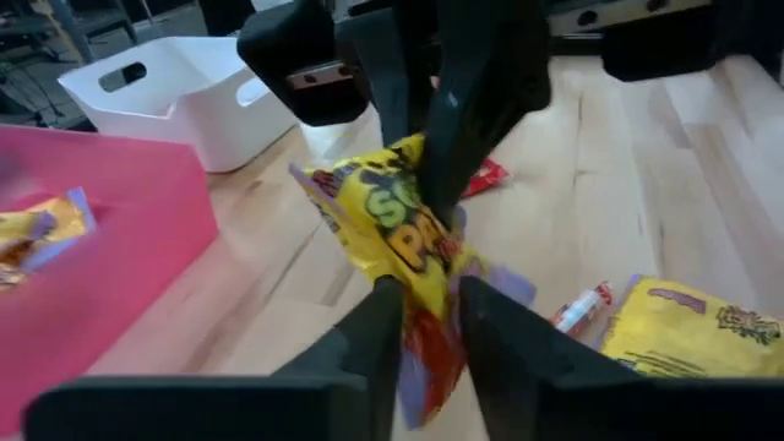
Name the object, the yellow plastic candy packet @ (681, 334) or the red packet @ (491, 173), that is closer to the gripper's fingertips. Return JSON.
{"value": "yellow plastic candy packet"}
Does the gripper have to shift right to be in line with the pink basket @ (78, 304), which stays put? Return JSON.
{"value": false}
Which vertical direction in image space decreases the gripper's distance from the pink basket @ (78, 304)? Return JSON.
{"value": "down"}
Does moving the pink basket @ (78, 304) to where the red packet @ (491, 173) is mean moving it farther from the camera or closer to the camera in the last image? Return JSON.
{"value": "farther"}
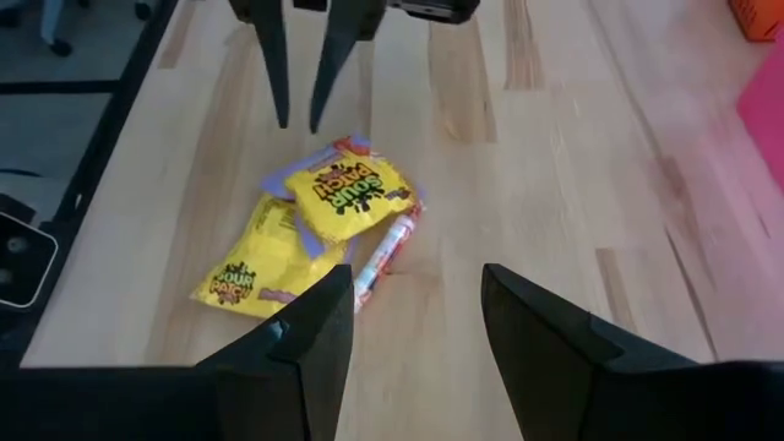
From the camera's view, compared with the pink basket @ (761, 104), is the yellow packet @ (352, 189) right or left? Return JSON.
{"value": "left"}
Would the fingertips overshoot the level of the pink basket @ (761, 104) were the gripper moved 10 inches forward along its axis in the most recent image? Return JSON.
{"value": true}
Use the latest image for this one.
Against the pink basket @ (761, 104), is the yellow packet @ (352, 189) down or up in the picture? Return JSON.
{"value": "down"}
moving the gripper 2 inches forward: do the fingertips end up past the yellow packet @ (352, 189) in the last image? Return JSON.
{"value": false}
